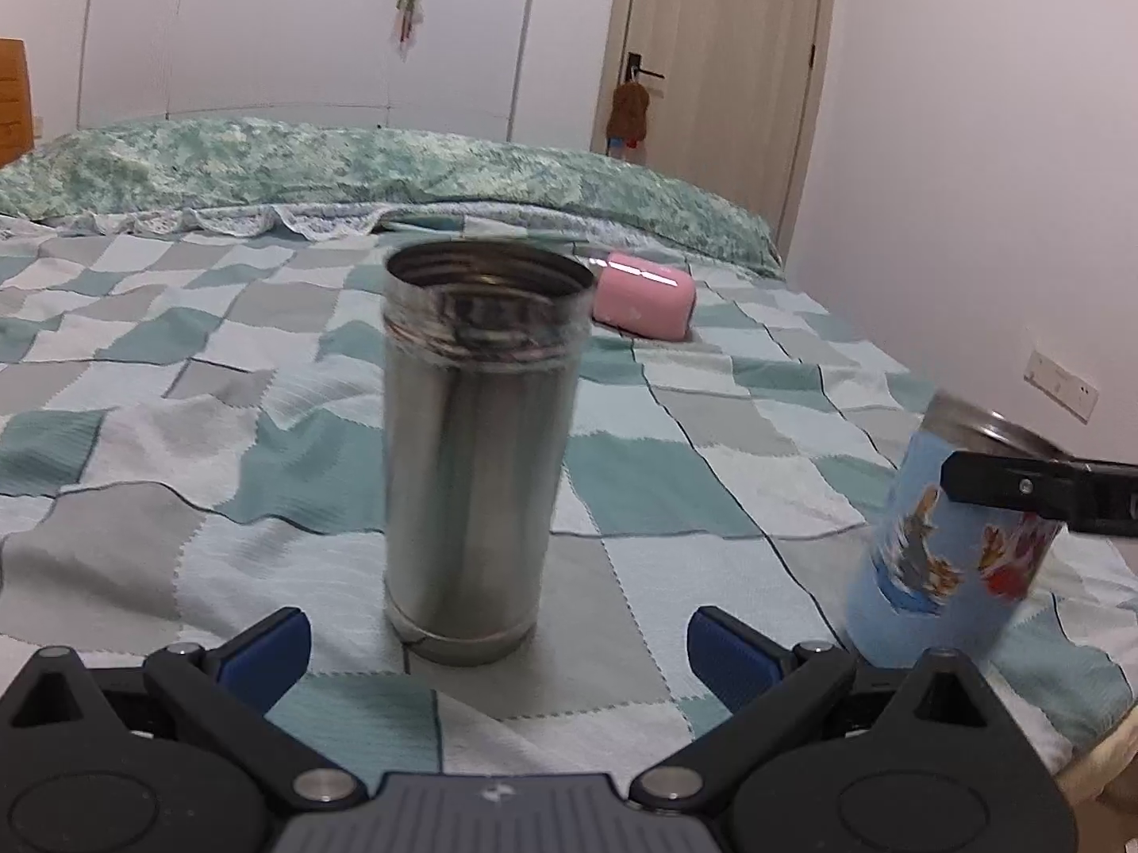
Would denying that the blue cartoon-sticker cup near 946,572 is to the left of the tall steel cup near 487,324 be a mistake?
No.

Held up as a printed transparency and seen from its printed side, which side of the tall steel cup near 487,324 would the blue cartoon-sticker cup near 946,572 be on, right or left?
Right.

